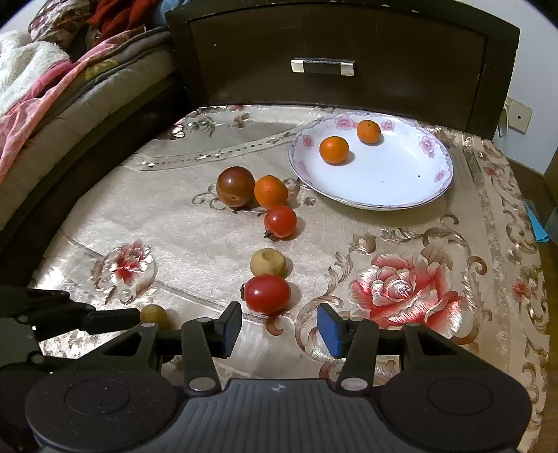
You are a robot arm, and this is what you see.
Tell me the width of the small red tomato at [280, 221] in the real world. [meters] Somewhere near 0.03 meters.
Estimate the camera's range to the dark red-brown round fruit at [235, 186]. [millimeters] It's 246 millimeters away.
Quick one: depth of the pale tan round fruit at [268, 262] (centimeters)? Roughly 20 centimeters from the viewpoint.
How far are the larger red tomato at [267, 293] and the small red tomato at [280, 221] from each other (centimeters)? Roughly 7 centimeters in a straight line.
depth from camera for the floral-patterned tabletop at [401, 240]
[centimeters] Maybe 22 centimeters.
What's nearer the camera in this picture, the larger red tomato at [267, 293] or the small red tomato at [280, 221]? The larger red tomato is the nearer one.
